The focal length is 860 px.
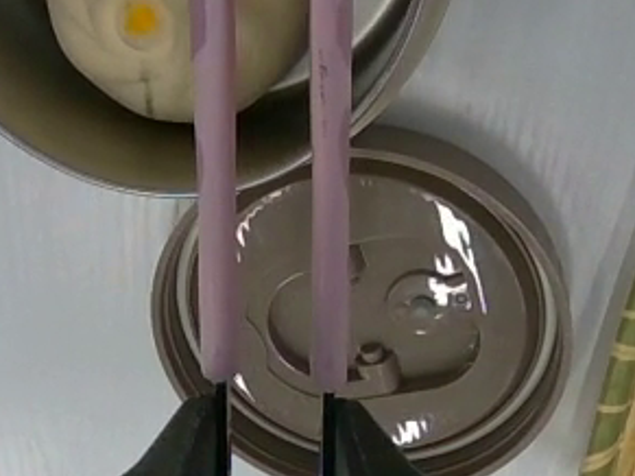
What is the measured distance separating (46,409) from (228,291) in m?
0.178

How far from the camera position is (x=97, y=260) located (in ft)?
0.848

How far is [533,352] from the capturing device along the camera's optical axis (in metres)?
0.239

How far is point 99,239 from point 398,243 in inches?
3.53

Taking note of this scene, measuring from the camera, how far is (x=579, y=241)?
0.228 meters

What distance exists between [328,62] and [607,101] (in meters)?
0.103

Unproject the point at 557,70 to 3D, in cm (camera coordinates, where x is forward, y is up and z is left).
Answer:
(20.9, 3.9, -5.7)

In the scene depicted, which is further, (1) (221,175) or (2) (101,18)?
(2) (101,18)

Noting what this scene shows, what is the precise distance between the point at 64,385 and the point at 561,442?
0.537 ft

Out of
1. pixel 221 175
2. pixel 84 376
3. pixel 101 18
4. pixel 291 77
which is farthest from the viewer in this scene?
pixel 84 376

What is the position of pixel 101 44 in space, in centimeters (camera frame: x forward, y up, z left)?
(18.2, 4.1, 4.6)

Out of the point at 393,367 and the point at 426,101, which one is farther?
the point at 393,367

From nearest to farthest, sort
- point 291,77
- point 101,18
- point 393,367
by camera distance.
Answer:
point 101,18
point 291,77
point 393,367

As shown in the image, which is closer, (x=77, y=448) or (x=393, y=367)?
(x=393, y=367)

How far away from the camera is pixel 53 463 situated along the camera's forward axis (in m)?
0.306

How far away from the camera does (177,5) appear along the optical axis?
0.571ft

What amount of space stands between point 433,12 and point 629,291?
0.303 feet

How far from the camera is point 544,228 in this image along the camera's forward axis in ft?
0.747

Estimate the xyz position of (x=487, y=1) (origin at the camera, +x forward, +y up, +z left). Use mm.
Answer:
(204, 55, -39)

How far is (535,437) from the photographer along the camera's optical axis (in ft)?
0.784

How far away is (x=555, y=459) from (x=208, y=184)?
17.4 centimetres

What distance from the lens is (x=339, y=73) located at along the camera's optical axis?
13.3 cm

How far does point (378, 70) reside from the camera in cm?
18.6
